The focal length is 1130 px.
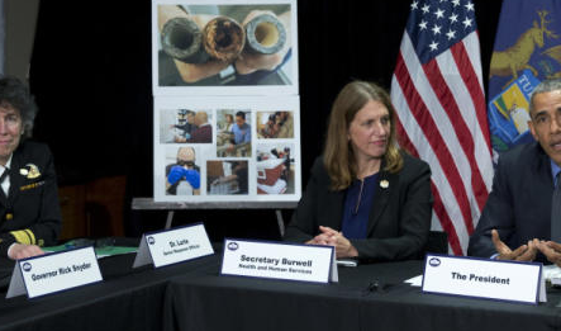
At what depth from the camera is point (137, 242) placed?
3.79 meters

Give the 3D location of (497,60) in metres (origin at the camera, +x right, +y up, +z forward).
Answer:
(1.00, 0.48, 5.15)

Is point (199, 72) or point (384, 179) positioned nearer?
point (384, 179)

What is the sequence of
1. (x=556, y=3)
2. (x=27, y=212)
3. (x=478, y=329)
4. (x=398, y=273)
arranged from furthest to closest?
(x=556, y=3), (x=27, y=212), (x=398, y=273), (x=478, y=329)

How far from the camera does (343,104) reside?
3.67m

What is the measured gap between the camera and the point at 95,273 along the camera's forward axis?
3.10m

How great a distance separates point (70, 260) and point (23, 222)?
883 millimetres

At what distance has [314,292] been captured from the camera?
9.62 ft

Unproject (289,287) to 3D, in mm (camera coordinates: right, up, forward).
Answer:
(24, -319, 2995)

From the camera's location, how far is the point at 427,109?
17.3 feet

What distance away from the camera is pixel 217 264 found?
11.1ft

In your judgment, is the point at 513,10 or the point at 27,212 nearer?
the point at 27,212

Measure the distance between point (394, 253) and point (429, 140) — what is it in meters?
1.90

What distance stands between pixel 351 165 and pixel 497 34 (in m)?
1.77

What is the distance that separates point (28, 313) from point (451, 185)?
2.86 m

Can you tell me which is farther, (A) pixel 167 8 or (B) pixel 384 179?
(A) pixel 167 8

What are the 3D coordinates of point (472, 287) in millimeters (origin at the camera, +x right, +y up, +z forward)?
(475, -300, 2787)

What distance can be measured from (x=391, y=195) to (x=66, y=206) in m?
2.73

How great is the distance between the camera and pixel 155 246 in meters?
3.31

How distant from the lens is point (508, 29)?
514 cm

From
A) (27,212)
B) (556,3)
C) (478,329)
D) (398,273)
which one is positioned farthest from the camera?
(556,3)

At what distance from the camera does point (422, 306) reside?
2.76 m

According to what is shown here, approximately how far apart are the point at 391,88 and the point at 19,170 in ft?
6.96
